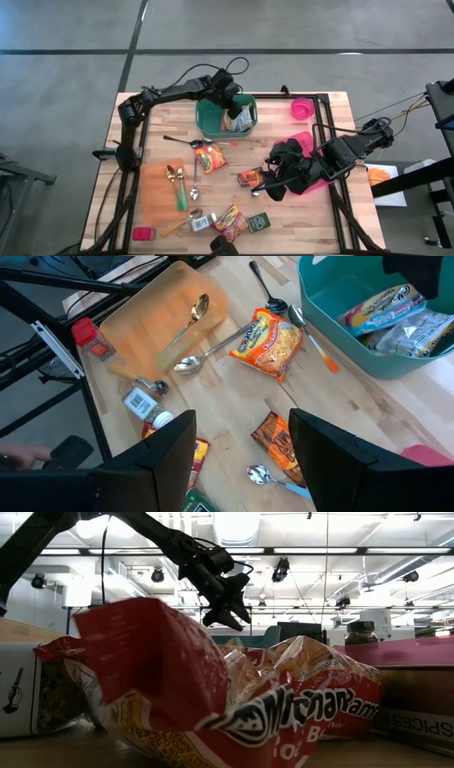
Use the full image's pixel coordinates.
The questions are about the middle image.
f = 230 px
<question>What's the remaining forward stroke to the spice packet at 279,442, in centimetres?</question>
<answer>24.0</answer>
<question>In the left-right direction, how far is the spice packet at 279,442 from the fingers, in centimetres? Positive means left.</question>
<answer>-8.2</answer>
